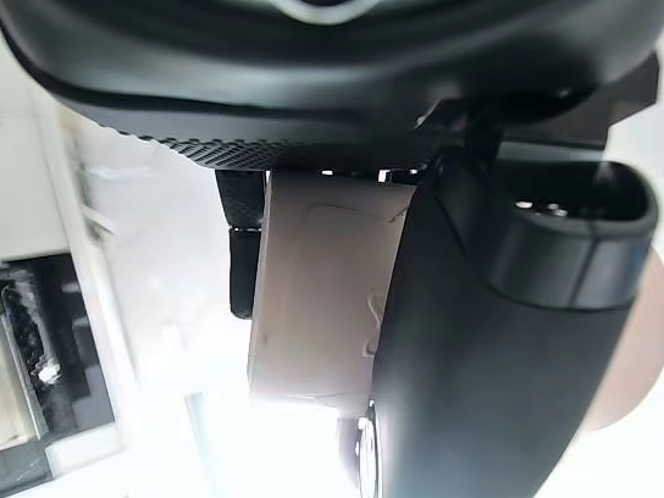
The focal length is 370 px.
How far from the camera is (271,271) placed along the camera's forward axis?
0.09 meters

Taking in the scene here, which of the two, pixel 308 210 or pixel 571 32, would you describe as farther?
pixel 308 210

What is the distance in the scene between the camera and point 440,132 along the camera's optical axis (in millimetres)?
62

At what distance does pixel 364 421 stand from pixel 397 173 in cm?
6.4

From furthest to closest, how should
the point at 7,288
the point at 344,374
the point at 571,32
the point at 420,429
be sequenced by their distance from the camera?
the point at 7,288 → the point at 344,374 → the point at 420,429 → the point at 571,32

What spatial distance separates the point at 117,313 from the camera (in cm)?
111.1

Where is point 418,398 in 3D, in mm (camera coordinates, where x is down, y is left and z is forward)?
(27, -15, 67)

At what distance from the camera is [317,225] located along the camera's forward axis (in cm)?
9.4

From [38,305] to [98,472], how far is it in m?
0.52

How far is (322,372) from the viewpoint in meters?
0.09

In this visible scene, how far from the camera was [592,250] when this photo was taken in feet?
0.16

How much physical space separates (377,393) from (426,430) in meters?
0.01

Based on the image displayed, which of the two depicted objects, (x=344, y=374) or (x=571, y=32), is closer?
(x=571, y=32)

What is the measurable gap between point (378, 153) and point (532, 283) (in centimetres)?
4.1

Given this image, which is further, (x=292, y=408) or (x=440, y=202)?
(x=292, y=408)

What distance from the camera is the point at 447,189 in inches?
2.25

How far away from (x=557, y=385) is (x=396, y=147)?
0.164ft

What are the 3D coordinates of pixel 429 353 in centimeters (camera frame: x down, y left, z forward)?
(1.8, -1.6, 6.3)

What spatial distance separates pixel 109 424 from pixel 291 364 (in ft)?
4.28

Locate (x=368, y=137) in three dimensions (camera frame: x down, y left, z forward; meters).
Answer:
(-0.019, -0.006, 0.062)

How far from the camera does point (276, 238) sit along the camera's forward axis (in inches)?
3.62

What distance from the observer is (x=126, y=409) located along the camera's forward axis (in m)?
1.12

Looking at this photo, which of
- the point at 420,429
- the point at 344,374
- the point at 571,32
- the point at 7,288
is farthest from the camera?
the point at 7,288
